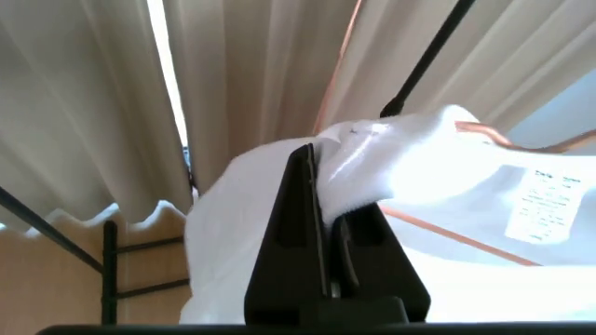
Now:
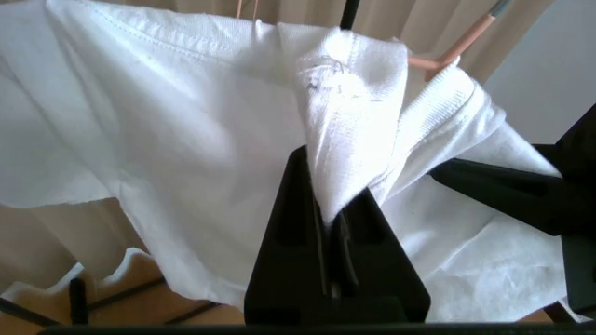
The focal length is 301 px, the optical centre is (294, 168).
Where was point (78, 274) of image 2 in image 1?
[113, 215]
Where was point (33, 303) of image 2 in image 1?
[70, 233]
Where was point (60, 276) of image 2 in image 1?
[97, 212]
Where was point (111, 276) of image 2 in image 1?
[141, 223]
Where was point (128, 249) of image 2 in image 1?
[160, 201]
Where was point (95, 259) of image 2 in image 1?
[129, 201]
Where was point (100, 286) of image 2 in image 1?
[130, 230]
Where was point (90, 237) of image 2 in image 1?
[132, 182]
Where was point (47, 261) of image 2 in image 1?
[89, 196]
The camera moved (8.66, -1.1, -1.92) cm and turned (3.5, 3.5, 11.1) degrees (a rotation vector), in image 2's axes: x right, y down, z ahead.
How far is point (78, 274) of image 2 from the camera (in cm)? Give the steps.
In image 1: (113, 215)
Lens distortion: small
With the camera's turn undone = (113, 215) rotated by (-3.5, -3.5, -11.1) degrees = (99, 274)
Parallax in x = 99 - 78 = 21 px
Pixels from centre = 99 - 294 = -195 px
Depth = (focal length × move right - pixels from centre × move ahead) / parallax = (301 × 8.66 - (-195) × (-1.92)) / 21 = (2606.66 - 374.4) / 21 = 2232.26 / 21 = 106.3 cm
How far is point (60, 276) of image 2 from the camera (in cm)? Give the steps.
In image 1: (97, 212)
Lens distortion: small
With the camera's turn undone = (97, 212) rotated by (-3.5, -3.5, -11.1) degrees = (81, 275)
Parallax in x = 81 - 60 = 21 px
Pixels from centre = 81 - 294 = -213 px
Depth = (focal length × move right - pixels from centre × move ahead) / parallax = (301 × 8.66 - (-213) × (-1.92)) / 21 = (2606.66 - 408.96) / 21 = 2197.7 / 21 = 104.7 cm
